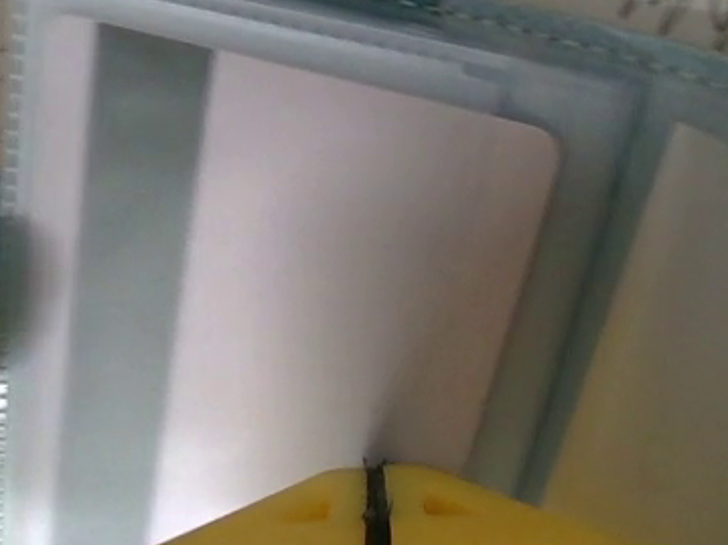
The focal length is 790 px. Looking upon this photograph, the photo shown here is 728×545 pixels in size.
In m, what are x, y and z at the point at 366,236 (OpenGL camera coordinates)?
(0.000, 0.004, -0.082)

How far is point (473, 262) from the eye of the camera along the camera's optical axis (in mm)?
82

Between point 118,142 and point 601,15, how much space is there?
52 mm

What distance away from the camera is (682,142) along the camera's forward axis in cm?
7.7

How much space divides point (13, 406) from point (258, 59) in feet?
0.18

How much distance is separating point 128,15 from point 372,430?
5.1cm

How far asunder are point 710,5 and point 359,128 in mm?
36

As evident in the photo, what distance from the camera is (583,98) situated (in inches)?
3.02

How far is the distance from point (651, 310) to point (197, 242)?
0.158ft

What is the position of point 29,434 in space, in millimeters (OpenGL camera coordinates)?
(-41, -20, -100)

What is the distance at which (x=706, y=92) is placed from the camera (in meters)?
0.07

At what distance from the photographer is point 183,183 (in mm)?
83

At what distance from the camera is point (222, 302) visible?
8.8 centimetres

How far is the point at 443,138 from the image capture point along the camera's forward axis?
0.08m

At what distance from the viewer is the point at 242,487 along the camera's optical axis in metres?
0.10

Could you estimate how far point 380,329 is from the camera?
0.09 m

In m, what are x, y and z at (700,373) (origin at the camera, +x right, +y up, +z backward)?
(0.034, -0.010, -0.080)
